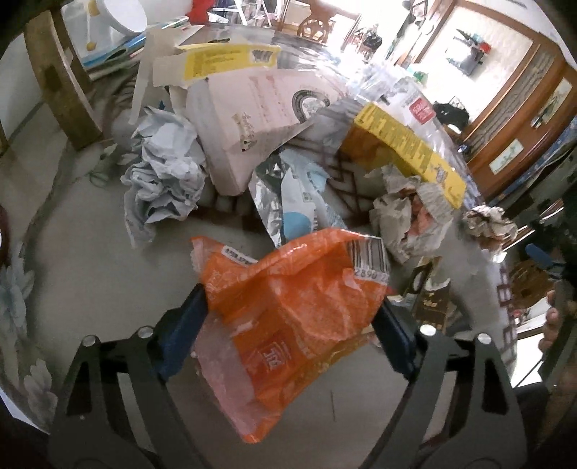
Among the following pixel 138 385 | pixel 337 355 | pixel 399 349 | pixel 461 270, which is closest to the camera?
pixel 138 385

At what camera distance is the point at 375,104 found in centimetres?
17.8

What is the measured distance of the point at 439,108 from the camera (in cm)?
188.1

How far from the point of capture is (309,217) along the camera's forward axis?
126 millimetres

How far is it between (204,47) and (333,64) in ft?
1.337

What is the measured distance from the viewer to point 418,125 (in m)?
0.176

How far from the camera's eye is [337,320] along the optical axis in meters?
0.082

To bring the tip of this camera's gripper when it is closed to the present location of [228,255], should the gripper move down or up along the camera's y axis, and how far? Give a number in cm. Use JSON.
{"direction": "up", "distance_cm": 2.1}

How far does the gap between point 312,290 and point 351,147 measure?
0.544 feet

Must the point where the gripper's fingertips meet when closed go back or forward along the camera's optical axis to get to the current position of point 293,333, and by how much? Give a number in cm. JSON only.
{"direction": "back", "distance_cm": 4.9}

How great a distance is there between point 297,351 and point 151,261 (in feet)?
0.347

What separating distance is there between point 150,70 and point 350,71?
0.464 meters

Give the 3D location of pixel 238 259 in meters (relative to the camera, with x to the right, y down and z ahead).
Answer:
(-0.024, 0.016, 0.105)

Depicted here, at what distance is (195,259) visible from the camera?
0.337 feet

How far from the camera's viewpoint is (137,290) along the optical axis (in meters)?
0.112

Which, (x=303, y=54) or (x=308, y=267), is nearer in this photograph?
(x=308, y=267)

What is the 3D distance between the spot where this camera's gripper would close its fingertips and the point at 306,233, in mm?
34

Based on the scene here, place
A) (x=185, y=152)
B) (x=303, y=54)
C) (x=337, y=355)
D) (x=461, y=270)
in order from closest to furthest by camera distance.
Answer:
1. (x=337, y=355)
2. (x=185, y=152)
3. (x=461, y=270)
4. (x=303, y=54)

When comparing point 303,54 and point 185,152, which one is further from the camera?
point 303,54

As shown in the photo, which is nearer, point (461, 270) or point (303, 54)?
point (461, 270)

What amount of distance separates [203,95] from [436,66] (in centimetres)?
397.3

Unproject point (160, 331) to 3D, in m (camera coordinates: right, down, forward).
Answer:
(-0.047, 0.039, 0.066)

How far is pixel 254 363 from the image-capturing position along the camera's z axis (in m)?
0.084

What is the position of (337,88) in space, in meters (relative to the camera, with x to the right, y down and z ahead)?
(0.046, -0.126, 0.171)

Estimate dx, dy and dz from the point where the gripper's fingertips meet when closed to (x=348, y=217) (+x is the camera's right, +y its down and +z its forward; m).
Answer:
(0.052, -0.043, 0.054)

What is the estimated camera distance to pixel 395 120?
0.173 meters

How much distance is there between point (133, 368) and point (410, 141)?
238 mm
